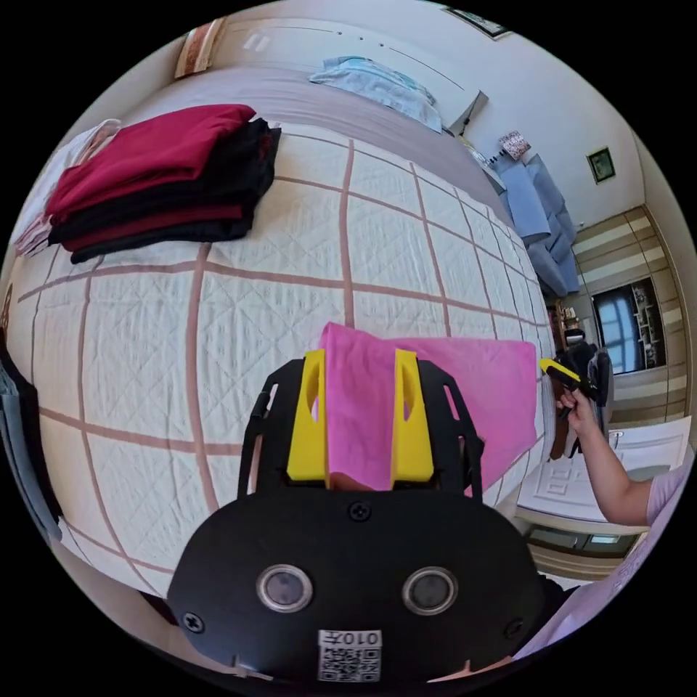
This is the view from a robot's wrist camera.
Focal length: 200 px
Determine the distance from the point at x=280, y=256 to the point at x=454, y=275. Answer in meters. 0.385
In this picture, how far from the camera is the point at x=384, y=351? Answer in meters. 0.293
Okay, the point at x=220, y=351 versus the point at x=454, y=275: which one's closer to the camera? point at x=220, y=351
